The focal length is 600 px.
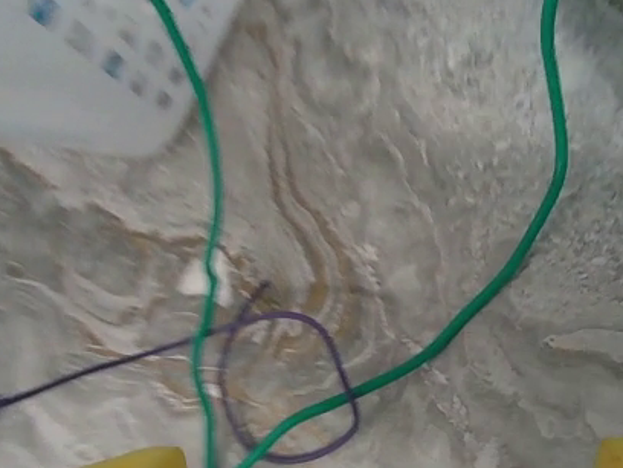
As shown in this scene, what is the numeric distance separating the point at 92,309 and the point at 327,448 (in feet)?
0.343

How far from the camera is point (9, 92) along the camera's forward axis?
148 millimetres

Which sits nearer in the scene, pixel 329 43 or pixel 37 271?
pixel 329 43

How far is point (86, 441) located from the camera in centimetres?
20.6

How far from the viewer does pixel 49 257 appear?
0.239m

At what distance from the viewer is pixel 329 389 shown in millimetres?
168

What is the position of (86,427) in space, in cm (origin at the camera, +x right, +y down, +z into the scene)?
(-7.5, 6.5, 20.7)

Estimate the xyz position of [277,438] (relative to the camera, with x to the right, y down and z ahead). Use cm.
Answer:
(-0.9, 5.7, 16.9)

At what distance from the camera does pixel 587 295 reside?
5.58 inches

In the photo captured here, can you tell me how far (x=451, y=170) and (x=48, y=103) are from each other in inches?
4.27

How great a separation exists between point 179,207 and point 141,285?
0.098 ft

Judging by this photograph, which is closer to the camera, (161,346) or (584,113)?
(584,113)

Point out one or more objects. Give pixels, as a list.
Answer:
- knotted purple cable (287,315)

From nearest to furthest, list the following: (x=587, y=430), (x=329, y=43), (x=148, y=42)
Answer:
(x=587, y=430) < (x=148, y=42) < (x=329, y=43)

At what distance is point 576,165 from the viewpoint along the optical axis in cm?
15.2

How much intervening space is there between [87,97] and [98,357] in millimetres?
91

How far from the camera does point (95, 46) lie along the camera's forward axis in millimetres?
164

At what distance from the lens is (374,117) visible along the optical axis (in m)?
0.187
